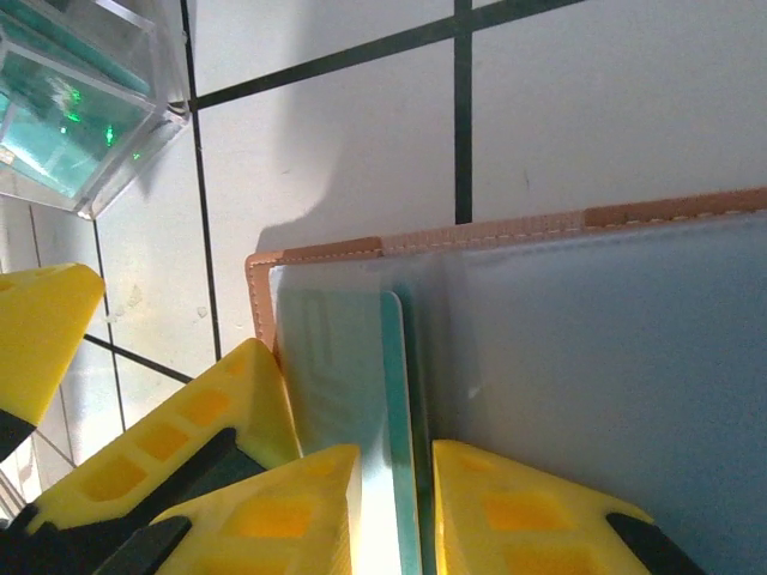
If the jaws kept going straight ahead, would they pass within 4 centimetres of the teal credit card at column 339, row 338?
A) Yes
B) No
A) Yes
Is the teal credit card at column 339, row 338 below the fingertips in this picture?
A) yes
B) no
B) no
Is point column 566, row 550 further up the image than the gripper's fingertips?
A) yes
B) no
B) no
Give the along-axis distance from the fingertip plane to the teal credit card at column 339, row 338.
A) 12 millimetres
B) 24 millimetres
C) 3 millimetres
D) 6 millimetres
B) 24 millimetres
